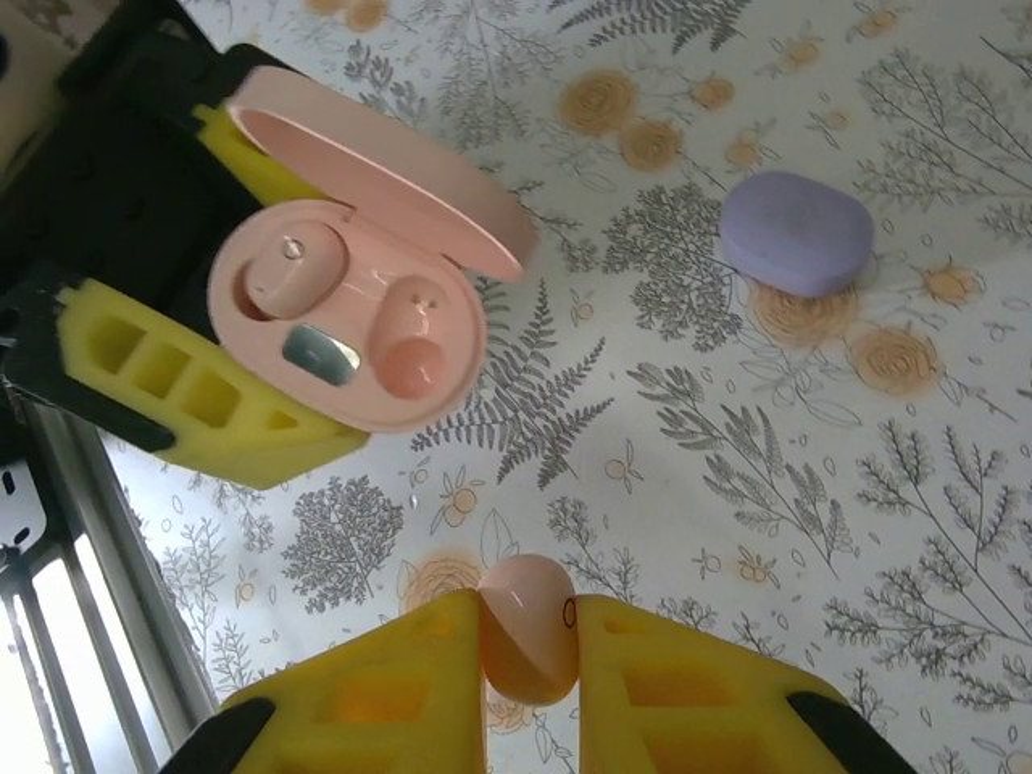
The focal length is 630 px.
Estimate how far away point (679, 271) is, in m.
0.280
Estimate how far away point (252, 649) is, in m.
0.283
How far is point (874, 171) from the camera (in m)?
0.268
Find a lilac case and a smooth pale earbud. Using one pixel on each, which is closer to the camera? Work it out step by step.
Lilac case: pixel (797, 234), depth ≈ 24.2 cm
Smooth pale earbud: pixel (299, 270), depth ≈ 12.5 cm
Compare the depths: 12.5 < 24.2
Answer: smooth pale earbud
